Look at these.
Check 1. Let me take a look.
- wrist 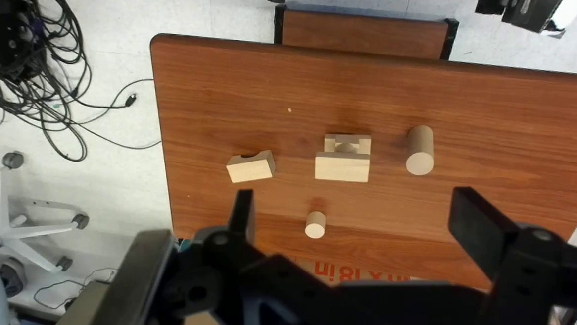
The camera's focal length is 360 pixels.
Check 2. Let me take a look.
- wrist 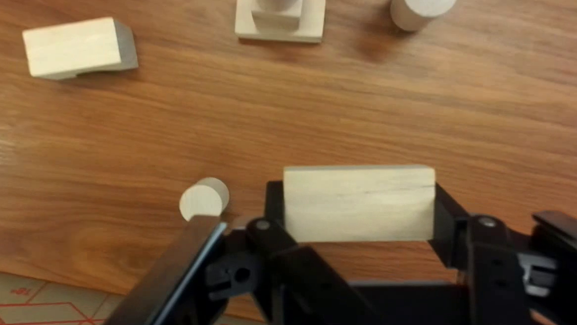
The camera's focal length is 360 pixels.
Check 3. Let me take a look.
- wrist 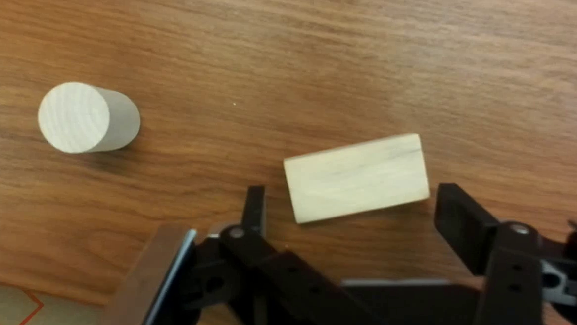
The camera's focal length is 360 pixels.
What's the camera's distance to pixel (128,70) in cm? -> 18.3
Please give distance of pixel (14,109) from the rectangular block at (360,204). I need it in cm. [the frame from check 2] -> 28.1
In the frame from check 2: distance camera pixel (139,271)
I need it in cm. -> 29.6
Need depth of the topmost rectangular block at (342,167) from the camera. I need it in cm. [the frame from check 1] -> 41.2
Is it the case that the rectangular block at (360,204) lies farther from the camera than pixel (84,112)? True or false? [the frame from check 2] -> False
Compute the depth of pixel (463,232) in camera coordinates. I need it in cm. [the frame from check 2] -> 12.5
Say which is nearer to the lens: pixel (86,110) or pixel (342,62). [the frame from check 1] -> pixel (342,62)
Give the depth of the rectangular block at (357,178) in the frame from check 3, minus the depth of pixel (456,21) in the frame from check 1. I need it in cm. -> -89.2
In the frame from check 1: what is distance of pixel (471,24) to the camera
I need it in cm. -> 108.1
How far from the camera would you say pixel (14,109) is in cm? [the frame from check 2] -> 28.2
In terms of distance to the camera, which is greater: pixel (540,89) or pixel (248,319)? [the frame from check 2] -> pixel (248,319)
